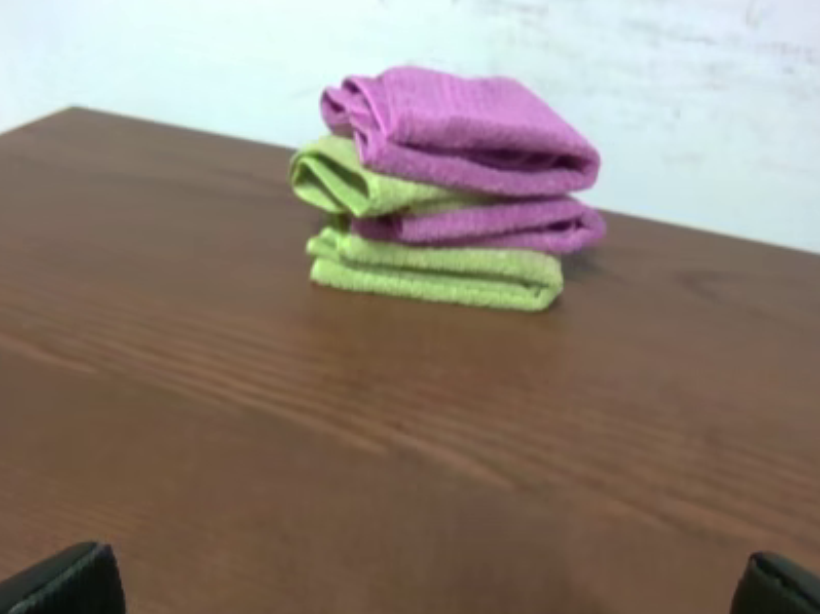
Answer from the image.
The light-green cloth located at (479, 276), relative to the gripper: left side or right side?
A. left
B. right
B. right
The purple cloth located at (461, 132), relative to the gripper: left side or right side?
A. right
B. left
A. right
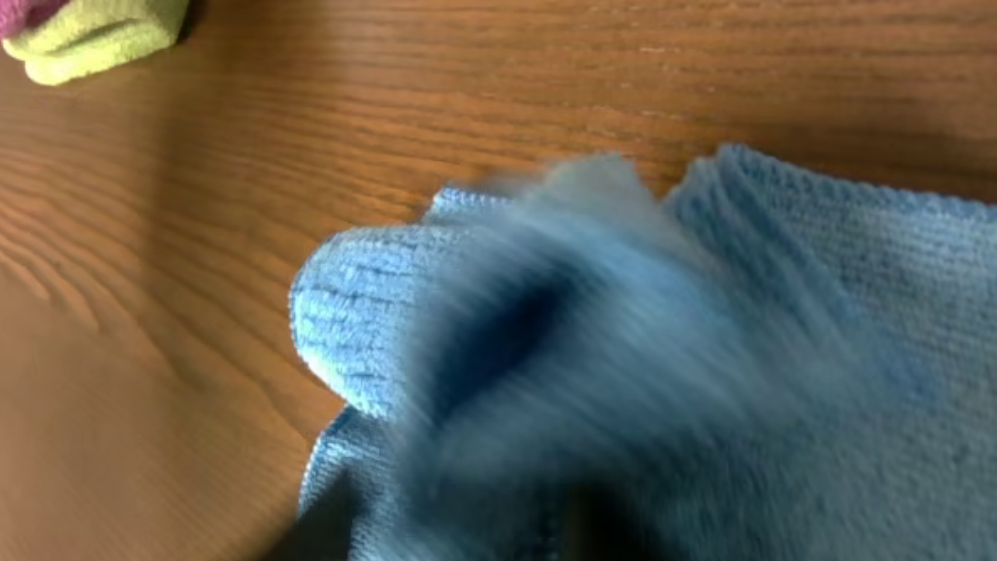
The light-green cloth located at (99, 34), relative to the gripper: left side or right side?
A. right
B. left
B. left
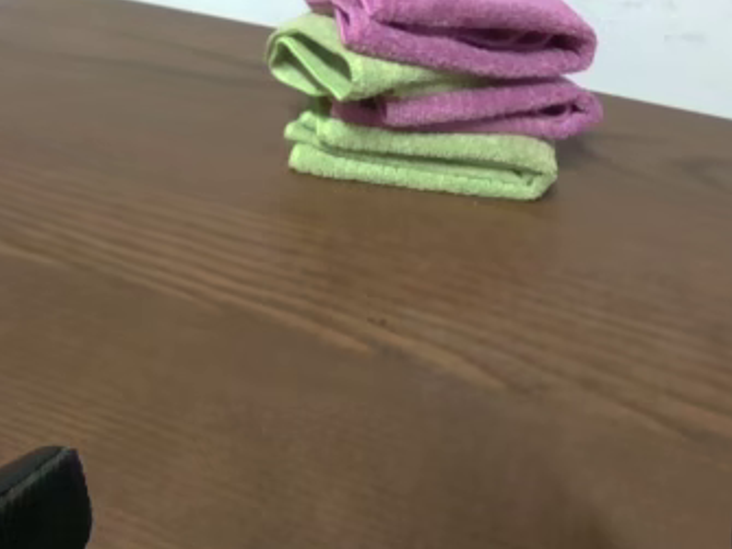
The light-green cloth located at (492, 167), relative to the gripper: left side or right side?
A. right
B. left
A. right
